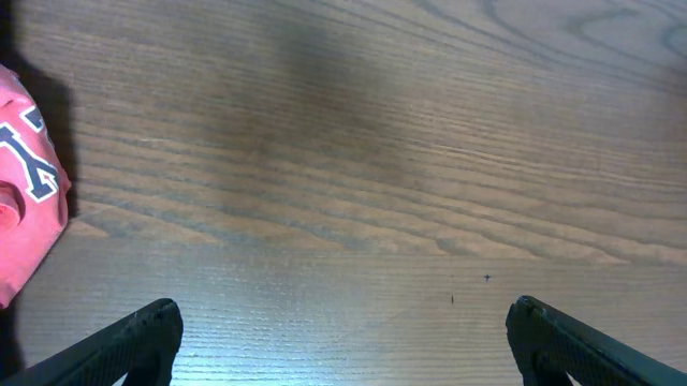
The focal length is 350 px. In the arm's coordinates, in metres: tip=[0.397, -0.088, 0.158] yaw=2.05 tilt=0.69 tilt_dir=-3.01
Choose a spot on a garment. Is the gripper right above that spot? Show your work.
Garment: at (34, 181)
Where the gripper would land: (281, 280)
Gap right in the image ≈ -0.145 m
Gap up in the image ≈ 0.056 m
Image right, in the arm's axes = (cos(yaw), sin(yaw)) = (cos(2.05), sin(2.05)) = (-0.461, 0.887)
Image up, in the arm's axes = (-sin(yaw), cos(yaw)) = (-0.887, -0.461)
Move = gap right × image right + gap up × image up = -0.145 × (-0.461, 0.887) + 0.056 × (-0.887, -0.461) = (0.017, -0.154) m
Goal = tip + move = (0.397, -0.088) + (0.017, -0.154) = (0.414, -0.242) m
Distance to move = √(0.017² + (-0.154)²) = 0.155 m
Lined up (within 0.02 m)? 0.155 ≥ 0.02, so no
